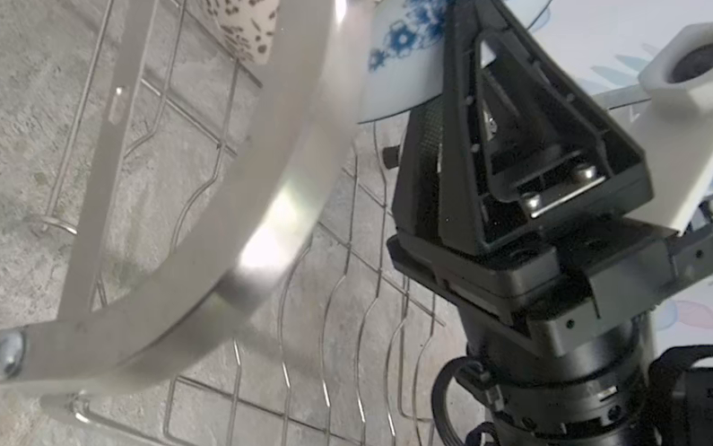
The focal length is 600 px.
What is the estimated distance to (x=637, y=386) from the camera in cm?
25.6

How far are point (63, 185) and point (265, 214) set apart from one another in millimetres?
157

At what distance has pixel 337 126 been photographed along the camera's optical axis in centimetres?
9.7

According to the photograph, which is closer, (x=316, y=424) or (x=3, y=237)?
(x=3, y=237)

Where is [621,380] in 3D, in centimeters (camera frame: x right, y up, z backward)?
(8.7, -5.2, -24.8)

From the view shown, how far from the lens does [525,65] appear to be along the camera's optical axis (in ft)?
0.733

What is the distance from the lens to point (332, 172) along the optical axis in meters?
0.097

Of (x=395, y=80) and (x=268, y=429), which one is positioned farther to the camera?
(x=268, y=429)

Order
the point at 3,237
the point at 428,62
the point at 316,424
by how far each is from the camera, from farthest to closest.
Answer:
the point at 316,424
the point at 428,62
the point at 3,237

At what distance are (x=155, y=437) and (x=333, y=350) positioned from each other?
6.12 inches

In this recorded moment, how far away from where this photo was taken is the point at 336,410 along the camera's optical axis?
1.229 ft

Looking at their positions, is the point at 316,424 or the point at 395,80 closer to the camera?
the point at 395,80

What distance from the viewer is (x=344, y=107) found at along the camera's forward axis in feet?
0.324

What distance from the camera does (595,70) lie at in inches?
22.79

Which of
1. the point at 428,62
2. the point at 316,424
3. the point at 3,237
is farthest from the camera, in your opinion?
the point at 316,424

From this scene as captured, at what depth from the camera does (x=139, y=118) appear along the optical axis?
0.254m

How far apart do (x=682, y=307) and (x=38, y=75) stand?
0.805m

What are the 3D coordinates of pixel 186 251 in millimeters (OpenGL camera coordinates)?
(-28, -4, -95)

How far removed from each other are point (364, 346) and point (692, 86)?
0.225 metres

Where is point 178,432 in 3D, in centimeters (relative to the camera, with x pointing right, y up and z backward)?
(-7.8, -8.7, -25.4)

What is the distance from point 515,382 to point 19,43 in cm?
22.0

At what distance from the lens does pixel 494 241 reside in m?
0.215

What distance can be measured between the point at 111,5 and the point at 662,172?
0.216 meters
